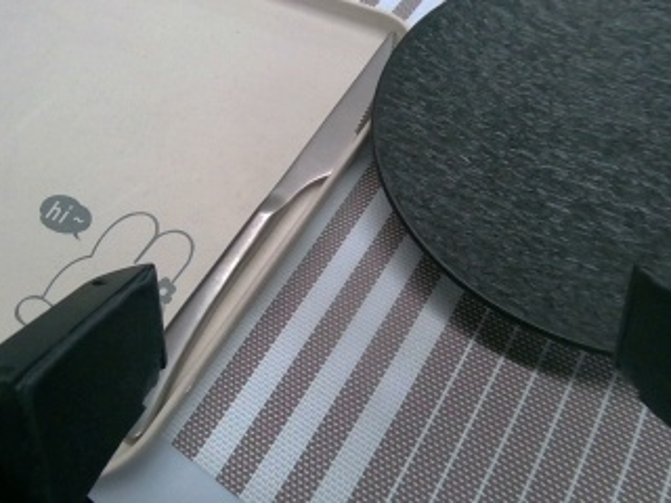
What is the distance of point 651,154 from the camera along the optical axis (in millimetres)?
196

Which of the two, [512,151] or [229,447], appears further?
[512,151]

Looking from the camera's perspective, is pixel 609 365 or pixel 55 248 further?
pixel 55 248

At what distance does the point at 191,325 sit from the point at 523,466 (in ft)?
0.456

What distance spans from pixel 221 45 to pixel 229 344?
18.1 centimetres

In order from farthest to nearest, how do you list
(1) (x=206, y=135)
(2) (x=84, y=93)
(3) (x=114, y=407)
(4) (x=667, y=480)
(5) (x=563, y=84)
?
(2) (x=84, y=93) > (1) (x=206, y=135) > (5) (x=563, y=84) > (4) (x=667, y=480) > (3) (x=114, y=407)

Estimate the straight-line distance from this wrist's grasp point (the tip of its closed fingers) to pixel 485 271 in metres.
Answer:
0.076

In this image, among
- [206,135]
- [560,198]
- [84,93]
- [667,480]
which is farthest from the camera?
[84,93]

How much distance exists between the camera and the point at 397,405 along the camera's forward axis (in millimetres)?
173

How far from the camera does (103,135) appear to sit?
0.251 metres

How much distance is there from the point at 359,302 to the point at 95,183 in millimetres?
152

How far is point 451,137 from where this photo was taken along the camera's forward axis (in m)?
0.205

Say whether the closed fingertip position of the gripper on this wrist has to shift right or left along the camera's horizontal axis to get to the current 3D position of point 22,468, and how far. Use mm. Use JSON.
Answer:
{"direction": "left", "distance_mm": 51}

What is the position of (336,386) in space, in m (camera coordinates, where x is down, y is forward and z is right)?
(0.053, 0.179, 0.001)

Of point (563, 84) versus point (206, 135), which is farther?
point (206, 135)

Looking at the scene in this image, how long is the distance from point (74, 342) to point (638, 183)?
0.212 meters

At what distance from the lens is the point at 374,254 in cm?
20.2

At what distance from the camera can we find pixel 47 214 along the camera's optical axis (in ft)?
0.760

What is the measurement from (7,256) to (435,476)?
0.219 metres

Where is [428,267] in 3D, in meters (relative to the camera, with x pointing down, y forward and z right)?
(0.007, 0.196, 0.040)

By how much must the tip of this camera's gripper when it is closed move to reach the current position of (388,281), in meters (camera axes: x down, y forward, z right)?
(0.007, 0.083, 0.012)

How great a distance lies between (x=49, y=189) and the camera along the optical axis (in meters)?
0.238

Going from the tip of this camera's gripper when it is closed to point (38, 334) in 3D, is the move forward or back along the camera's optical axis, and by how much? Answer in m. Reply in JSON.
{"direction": "back", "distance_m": 0.046}

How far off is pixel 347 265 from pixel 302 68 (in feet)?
0.403

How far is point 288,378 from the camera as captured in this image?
183 millimetres

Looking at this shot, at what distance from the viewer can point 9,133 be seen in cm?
25.9

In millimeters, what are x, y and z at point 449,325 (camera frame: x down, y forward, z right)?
(30, 184, 46)
